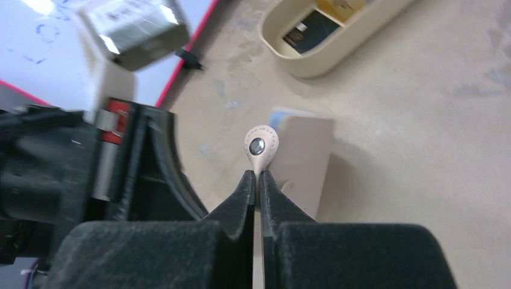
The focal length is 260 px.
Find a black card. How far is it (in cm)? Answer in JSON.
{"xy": [311, 31], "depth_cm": 31.2}
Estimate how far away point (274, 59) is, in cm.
33.3
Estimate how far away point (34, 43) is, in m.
0.367
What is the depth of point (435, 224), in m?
0.193
